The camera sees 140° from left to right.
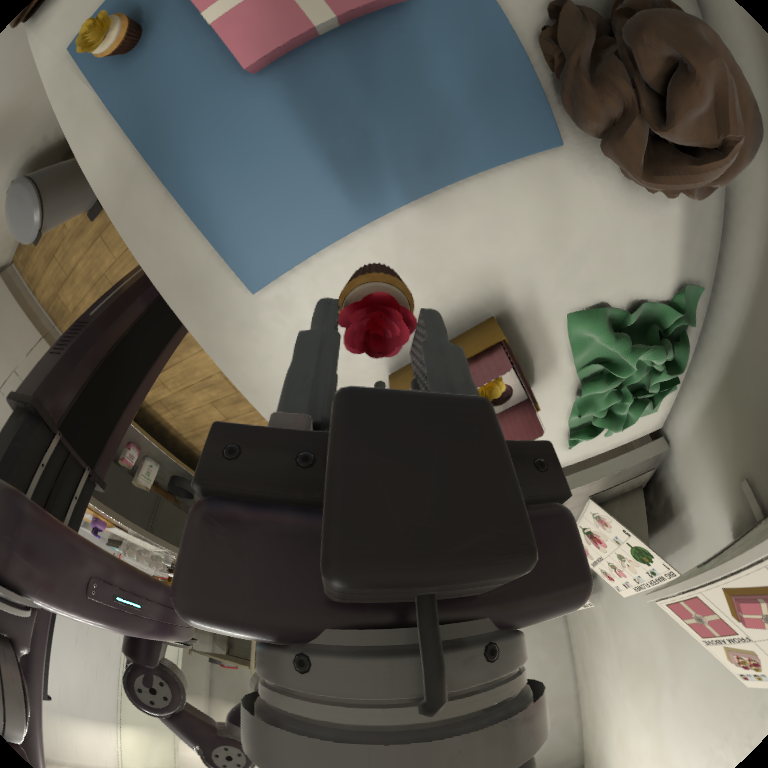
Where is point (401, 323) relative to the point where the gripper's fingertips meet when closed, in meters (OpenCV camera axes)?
(0.013, -0.002, 0.001)

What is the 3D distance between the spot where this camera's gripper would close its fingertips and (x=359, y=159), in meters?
0.152

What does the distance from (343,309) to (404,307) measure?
3.0 cm

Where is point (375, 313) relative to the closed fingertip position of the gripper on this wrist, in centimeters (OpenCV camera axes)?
(0.0, -0.5, -0.6)

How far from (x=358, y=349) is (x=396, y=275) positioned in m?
0.051

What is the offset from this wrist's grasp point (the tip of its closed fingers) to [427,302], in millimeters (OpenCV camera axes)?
(47, -52, 146)

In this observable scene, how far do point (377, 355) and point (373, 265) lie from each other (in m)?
0.055

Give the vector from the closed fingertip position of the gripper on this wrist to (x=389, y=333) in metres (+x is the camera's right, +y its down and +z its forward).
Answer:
(0.006, 0.004, -0.003)

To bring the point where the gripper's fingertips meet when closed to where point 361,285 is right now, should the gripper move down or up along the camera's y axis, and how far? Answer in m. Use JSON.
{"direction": "up", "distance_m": 0.021}

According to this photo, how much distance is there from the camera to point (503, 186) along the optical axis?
22.0 centimetres

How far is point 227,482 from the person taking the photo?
2.36 inches

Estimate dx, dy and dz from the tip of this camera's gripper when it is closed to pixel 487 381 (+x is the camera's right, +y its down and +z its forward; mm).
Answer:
(97, 27, 118)

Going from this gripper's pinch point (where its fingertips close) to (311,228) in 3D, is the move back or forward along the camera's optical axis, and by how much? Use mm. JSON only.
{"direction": "forward", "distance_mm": 82}

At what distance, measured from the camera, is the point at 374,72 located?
14.9 cm

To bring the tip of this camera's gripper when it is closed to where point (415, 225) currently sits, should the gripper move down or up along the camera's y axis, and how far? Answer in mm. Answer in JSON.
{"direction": "up", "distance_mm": 108}

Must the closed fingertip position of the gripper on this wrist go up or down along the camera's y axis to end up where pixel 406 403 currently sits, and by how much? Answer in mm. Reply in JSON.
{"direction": "down", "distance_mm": 32}

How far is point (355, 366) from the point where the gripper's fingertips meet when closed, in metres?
0.202

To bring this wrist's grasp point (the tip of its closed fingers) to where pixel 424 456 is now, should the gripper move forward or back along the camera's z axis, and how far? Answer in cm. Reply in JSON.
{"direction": "back", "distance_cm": 10.8}

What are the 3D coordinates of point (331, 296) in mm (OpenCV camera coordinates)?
(-51, -85, 293)

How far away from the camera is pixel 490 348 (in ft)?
0.971
